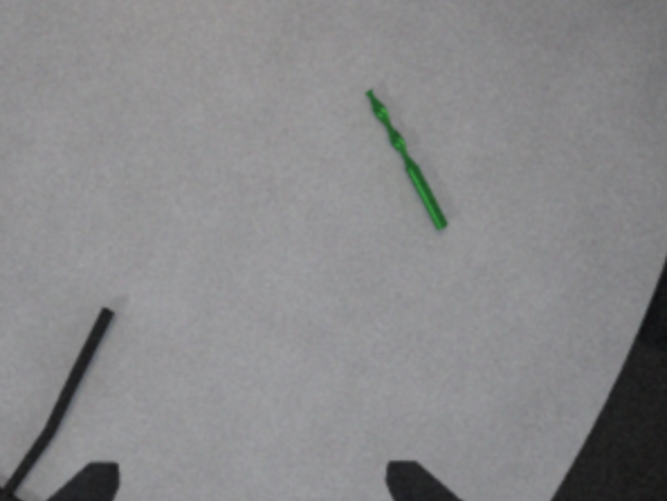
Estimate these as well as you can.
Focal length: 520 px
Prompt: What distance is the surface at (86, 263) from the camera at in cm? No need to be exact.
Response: 21 centimeters, roughly.

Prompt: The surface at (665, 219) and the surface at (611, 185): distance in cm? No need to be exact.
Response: About 5 centimeters apart.

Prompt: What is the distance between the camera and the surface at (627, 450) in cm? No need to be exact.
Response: Approximately 125 centimeters.

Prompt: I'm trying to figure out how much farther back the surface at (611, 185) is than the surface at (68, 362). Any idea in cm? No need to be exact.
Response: The gap is 4 centimeters.

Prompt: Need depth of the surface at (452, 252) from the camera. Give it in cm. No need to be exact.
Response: 24 centimeters or so.

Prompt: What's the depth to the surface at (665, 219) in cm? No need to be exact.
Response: I'd say 26 centimeters.

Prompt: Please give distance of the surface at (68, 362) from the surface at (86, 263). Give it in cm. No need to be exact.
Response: It comes to 5 centimeters.

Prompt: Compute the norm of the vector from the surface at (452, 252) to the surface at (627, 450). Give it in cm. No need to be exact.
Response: They're about 139 centimeters apart.

